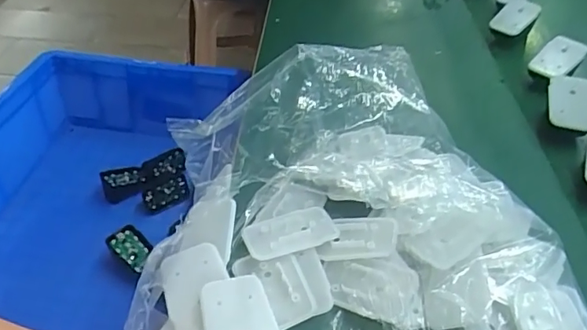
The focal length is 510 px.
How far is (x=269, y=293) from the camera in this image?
1.145 ft

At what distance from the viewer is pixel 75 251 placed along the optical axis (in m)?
0.675

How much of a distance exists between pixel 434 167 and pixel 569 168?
147 millimetres

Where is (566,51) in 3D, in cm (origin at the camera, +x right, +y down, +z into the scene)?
(29.8, -12.4, 55.2)

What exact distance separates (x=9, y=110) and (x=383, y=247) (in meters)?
0.597

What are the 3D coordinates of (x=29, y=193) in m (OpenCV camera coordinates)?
(-0.364, 0.039, 0.713)

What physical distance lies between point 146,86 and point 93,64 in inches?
3.34

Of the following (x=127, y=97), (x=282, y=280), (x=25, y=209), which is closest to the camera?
(x=282, y=280)

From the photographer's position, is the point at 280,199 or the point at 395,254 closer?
the point at 395,254

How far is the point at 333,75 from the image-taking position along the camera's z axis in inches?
16.72

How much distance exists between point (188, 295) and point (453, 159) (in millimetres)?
242

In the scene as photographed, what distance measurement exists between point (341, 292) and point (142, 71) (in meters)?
0.561

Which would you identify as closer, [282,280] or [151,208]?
[282,280]

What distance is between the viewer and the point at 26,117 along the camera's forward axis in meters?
0.738

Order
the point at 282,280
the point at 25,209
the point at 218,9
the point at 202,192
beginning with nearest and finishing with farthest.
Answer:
the point at 282,280 → the point at 202,192 → the point at 25,209 → the point at 218,9

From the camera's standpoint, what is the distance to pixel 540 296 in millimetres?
324

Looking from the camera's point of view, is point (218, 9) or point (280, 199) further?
point (218, 9)

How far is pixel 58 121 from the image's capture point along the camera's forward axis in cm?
78.5

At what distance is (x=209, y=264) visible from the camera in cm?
35.7

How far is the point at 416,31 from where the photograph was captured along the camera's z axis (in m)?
0.618

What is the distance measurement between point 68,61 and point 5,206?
0.781ft

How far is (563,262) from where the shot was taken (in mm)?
352

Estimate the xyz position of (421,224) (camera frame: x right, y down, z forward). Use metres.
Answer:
(0.094, 0.043, 0.373)
